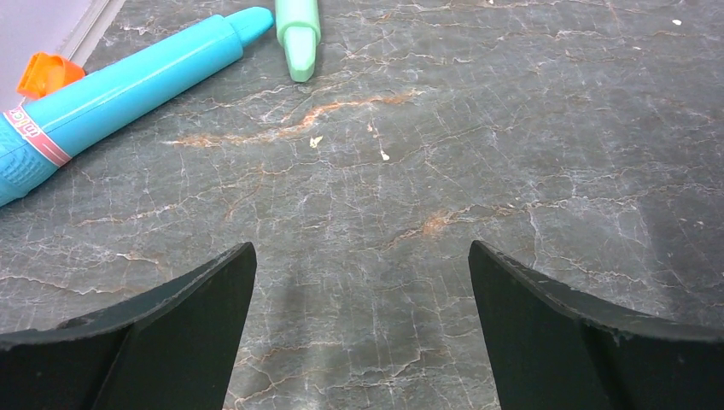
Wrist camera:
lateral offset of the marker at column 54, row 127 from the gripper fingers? It's 17.8 cm left.
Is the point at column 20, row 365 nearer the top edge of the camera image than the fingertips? No.
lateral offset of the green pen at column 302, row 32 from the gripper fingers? It's 4.3 cm left.
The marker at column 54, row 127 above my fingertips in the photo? Yes.
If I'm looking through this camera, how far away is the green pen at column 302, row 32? Approximately 25.9 cm.
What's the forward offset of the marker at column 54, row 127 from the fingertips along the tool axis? Around 8.8 cm to go.
